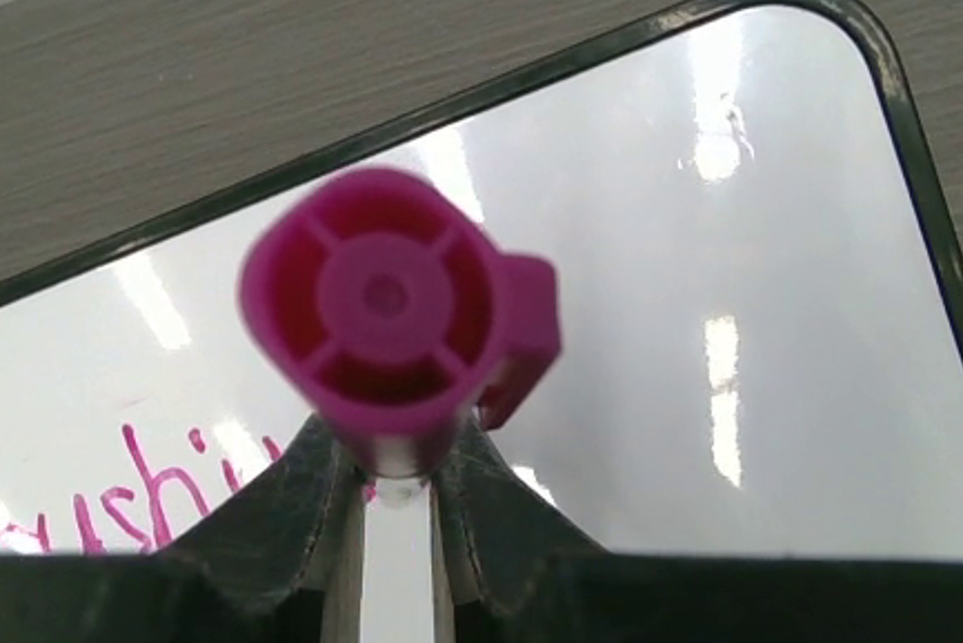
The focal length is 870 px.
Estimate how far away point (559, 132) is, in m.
0.175
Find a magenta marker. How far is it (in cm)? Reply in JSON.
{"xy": [390, 310], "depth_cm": 6.1}
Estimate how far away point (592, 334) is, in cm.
18.1
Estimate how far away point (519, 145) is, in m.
0.177
